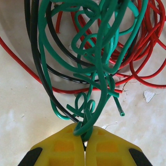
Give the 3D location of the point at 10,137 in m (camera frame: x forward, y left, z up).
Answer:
(0.102, 0.055, -0.041)

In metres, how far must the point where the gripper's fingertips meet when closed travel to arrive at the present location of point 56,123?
0.032

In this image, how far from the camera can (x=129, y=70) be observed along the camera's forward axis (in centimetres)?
14.4

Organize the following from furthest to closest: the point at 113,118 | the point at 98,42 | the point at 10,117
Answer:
the point at 113,118
the point at 10,117
the point at 98,42

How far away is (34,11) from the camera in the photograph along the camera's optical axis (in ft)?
0.214

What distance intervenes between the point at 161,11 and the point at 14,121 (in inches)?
7.23

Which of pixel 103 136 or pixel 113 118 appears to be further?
pixel 113 118

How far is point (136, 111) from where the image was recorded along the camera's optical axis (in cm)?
14.1

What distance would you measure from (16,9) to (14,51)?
3.6 cm

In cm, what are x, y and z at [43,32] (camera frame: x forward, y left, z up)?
(7.0, 2.0, 2.6)

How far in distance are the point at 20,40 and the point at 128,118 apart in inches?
4.86

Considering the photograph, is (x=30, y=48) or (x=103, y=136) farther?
(x=30, y=48)

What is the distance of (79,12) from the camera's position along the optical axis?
125 millimetres

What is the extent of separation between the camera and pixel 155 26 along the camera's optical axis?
145 millimetres

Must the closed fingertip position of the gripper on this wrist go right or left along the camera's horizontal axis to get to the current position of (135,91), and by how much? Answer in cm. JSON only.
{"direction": "right", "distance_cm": 5.4}

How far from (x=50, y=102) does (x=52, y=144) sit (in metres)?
0.050

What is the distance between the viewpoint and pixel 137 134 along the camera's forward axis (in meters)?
0.139

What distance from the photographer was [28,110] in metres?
0.109

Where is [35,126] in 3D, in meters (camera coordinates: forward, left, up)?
(0.109, 0.038, -0.035)

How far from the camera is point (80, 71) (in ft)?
0.271

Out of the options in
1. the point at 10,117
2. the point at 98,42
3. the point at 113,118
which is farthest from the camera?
the point at 113,118

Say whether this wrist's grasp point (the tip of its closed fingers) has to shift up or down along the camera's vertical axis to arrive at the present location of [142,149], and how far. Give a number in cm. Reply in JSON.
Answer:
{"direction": "down", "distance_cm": 3.4}

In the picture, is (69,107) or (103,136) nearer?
(103,136)

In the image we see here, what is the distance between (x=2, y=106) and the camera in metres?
0.103

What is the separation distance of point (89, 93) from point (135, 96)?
0.053m

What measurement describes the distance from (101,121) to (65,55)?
0.069 m

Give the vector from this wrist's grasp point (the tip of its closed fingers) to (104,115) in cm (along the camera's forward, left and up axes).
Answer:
(3.6, -1.9, 0.4)
